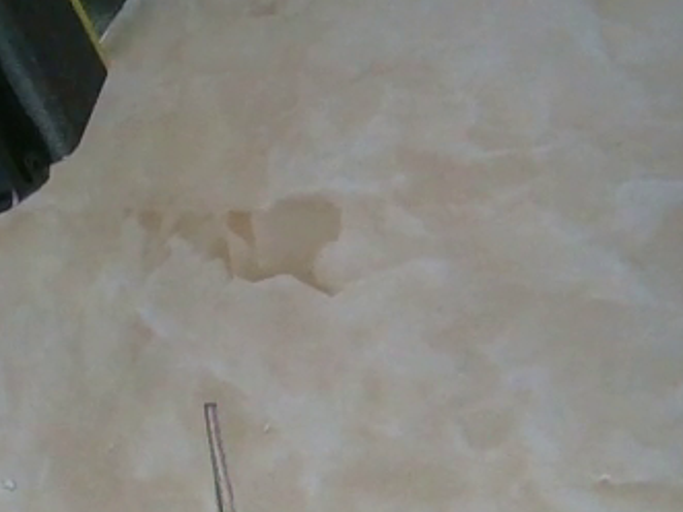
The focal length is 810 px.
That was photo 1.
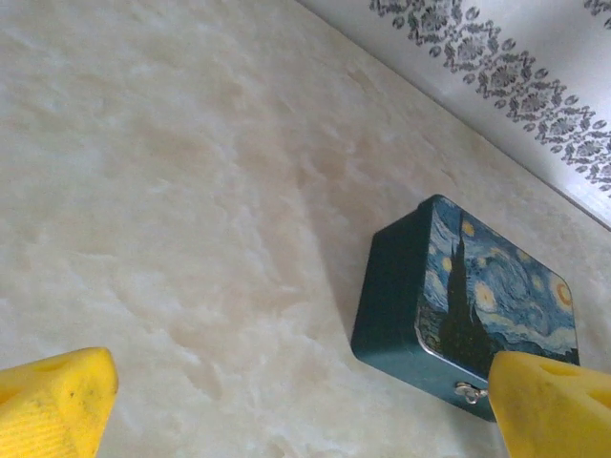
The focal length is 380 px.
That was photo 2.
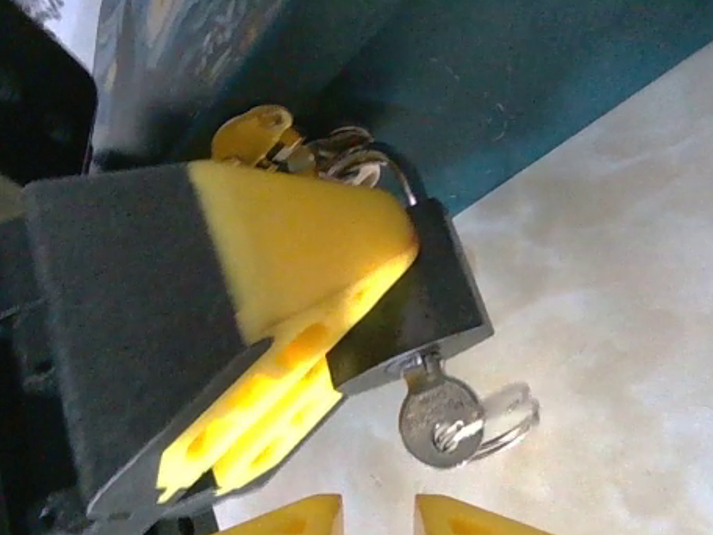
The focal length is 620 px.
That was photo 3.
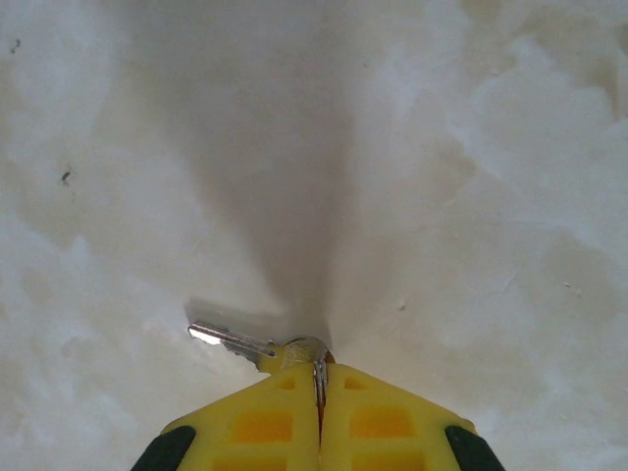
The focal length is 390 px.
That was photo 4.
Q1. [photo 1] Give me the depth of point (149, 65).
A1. 27.8 cm

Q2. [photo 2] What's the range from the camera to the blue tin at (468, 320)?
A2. 25.9 cm

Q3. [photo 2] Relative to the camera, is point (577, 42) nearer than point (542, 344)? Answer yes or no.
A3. no

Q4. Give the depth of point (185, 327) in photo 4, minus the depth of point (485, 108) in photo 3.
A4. -3.0 cm

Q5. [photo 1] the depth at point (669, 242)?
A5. 18.3 cm

